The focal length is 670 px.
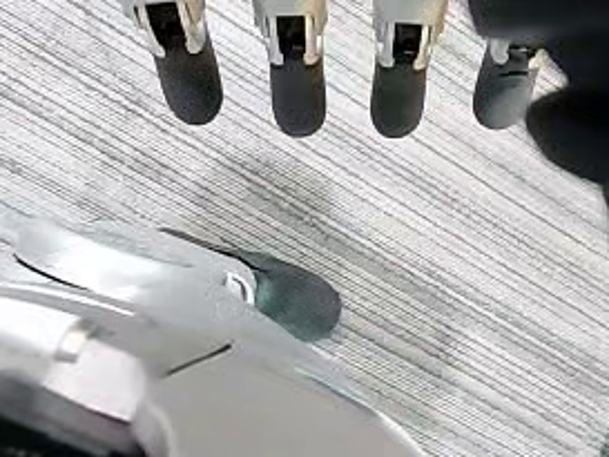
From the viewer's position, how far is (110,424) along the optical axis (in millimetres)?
112

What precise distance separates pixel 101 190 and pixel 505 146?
37.0cm

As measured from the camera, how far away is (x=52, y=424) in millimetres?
102

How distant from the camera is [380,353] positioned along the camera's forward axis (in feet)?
2.02

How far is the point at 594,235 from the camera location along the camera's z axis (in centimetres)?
65.4

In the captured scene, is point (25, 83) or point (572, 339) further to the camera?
point (572, 339)

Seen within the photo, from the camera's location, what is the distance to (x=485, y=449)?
0.63 m

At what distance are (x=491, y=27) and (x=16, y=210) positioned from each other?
1.851 feet

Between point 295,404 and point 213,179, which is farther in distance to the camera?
point 213,179

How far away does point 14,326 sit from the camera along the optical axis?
189 mm

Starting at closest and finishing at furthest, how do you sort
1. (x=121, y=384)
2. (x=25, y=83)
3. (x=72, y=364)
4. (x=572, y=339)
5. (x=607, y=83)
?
(x=607, y=83)
(x=121, y=384)
(x=72, y=364)
(x=25, y=83)
(x=572, y=339)

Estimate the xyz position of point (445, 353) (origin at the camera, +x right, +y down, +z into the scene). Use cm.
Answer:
(13.4, 11.9, 62.5)

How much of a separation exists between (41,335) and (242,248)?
42.9cm

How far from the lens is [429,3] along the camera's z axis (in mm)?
153

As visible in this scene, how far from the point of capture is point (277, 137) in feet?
1.98

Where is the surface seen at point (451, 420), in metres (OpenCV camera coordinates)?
(0.140, 0.182, 0.625)

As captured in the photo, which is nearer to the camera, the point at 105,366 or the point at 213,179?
the point at 105,366

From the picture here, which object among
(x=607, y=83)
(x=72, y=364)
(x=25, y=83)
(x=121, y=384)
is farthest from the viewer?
(x=25, y=83)

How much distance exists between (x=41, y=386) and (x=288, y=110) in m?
0.10

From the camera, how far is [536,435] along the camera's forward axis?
640mm

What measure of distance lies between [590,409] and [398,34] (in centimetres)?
60.0

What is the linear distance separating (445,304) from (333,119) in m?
0.20

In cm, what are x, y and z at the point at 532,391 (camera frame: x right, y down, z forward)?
(22.3, 16.0, 63.9)
